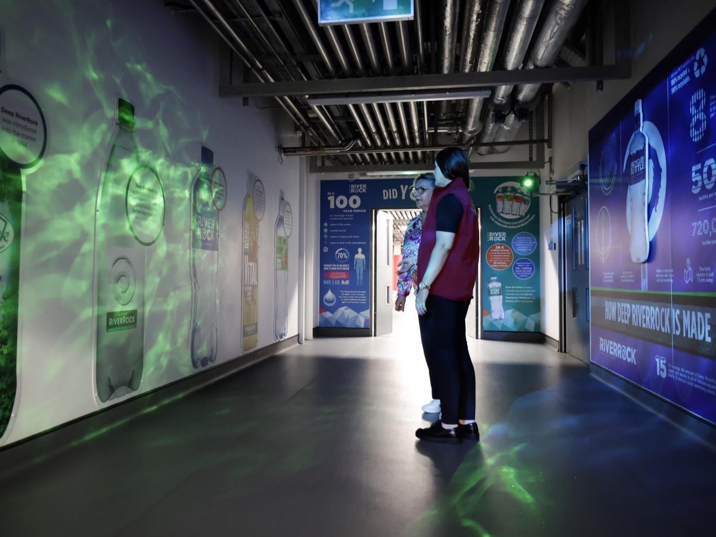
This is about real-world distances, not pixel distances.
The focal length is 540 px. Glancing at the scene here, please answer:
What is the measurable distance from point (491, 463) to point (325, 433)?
0.88m

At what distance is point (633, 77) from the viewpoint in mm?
4032

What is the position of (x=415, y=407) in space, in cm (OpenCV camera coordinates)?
(38, 92, 359)

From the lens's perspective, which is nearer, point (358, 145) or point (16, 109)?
point (16, 109)

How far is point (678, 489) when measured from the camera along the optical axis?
2172 mm

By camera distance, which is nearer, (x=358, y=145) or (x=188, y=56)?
(x=188, y=56)

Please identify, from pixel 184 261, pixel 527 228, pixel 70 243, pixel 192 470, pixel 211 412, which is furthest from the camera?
pixel 527 228

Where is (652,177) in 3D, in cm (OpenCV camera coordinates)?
(191, -59, 361)

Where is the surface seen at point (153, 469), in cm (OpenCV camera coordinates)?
(-87, 85, 225)

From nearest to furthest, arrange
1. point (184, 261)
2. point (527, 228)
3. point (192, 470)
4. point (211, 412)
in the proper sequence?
point (192, 470)
point (211, 412)
point (184, 261)
point (527, 228)

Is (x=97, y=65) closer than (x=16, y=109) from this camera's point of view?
No

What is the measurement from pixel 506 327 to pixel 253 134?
4.89 m

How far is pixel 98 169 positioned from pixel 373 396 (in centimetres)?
238

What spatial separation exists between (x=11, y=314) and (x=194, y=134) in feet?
7.65

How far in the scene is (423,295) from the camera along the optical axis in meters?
2.76

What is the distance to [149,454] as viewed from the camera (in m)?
2.46

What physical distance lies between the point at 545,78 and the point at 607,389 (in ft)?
8.04

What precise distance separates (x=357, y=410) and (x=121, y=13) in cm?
288

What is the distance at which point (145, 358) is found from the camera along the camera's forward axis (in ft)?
11.2

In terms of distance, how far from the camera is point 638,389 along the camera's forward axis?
3.91 m

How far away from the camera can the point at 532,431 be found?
119 inches

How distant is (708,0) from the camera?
116 inches

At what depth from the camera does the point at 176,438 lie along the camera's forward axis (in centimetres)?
273
